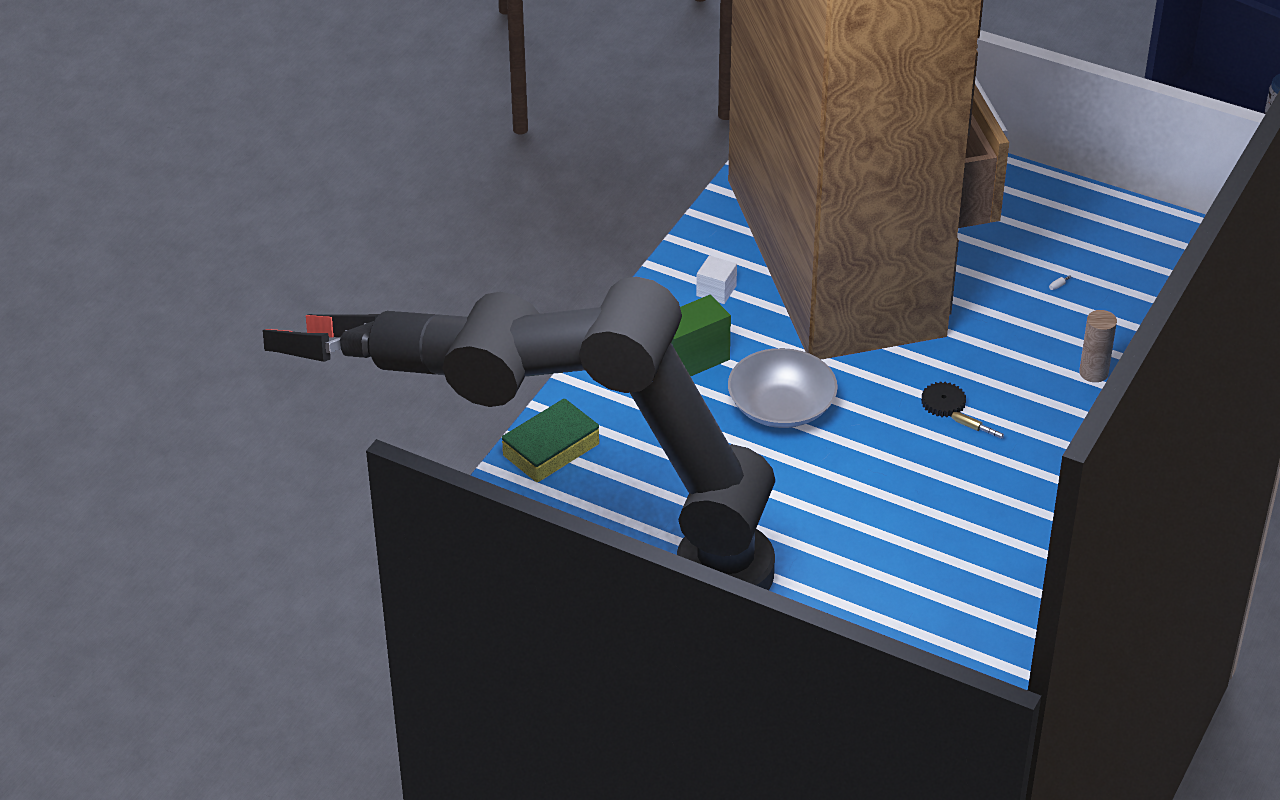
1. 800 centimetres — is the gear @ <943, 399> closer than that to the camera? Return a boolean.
True
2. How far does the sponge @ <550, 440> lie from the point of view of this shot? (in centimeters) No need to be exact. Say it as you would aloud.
Three hundred one centimetres.
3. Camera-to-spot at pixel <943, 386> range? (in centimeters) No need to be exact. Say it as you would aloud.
Three hundred ten centimetres.
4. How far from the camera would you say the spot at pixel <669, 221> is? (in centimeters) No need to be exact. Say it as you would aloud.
Four hundred sixty-six centimetres.
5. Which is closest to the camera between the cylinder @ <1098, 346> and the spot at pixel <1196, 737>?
The cylinder @ <1098, 346>.
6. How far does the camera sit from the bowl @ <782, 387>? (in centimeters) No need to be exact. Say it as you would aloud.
Three hundred eleven centimetres.
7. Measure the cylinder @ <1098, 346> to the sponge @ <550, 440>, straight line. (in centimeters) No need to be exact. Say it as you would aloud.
Sixty-five centimetres.
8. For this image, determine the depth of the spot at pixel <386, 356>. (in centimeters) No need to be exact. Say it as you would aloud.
Two hundred seventy-six centimetres.
